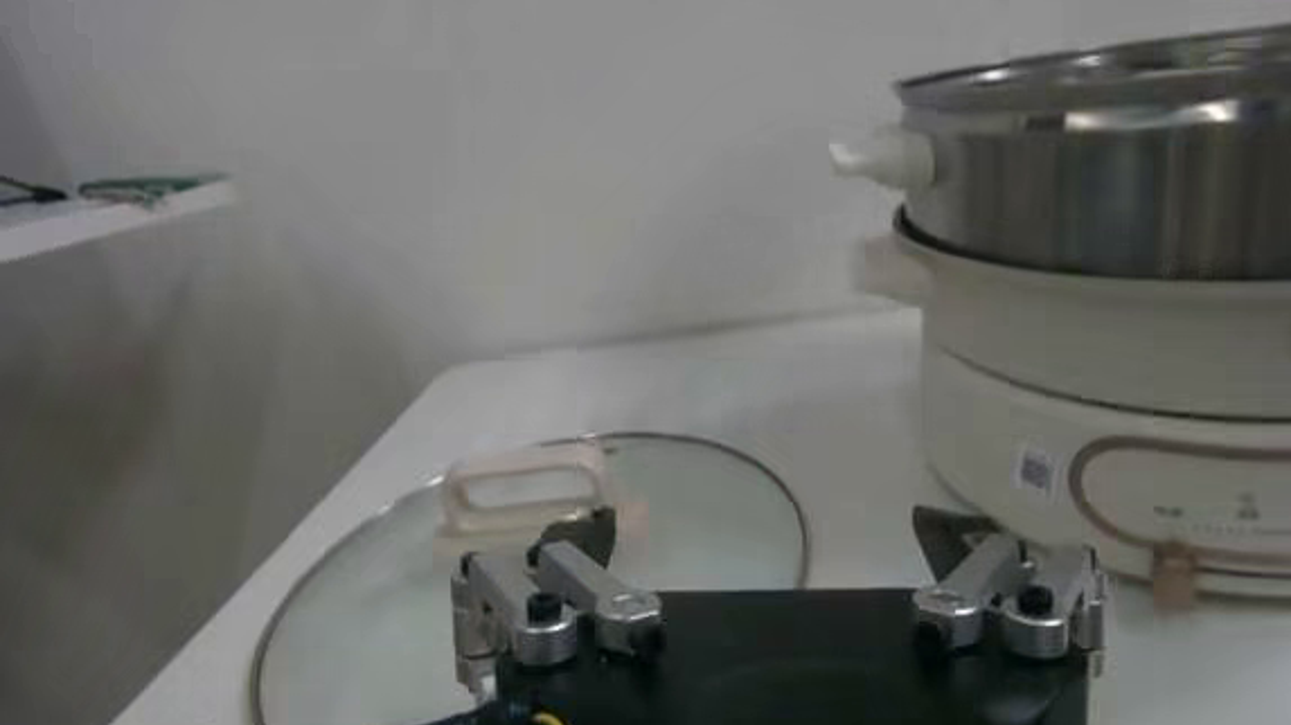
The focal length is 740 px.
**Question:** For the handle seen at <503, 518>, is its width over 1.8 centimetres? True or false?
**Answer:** True

